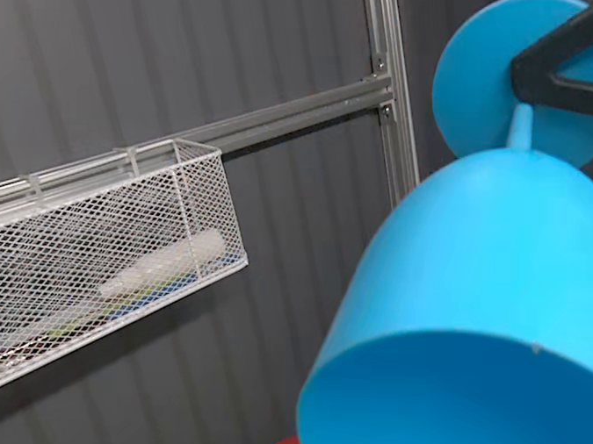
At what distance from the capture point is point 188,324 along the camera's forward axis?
2.260ft

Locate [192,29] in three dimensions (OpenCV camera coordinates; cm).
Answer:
(-11.1, -19.1, 67.9)

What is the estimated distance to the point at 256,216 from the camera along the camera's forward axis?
0.753 metres

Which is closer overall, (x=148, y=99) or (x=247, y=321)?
(x=148, y=99)

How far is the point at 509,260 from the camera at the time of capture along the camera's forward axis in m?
0.132

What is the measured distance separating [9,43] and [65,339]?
0.839ft

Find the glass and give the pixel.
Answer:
(501, 368)

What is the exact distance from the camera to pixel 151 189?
520 millimetres

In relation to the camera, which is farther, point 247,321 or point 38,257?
point 247,321

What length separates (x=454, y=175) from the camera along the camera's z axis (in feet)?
0.576

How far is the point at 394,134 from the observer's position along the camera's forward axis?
0.898 meters

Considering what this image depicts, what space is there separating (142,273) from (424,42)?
0.516 metres

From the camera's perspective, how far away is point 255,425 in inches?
30.14

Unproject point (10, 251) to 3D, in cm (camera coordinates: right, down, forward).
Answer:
(-21.5, 2.3, 45.4)

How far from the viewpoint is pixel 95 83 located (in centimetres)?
60.5

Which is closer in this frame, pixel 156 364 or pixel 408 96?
pixel 156 364

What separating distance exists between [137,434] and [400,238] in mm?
578

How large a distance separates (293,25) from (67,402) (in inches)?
19.61
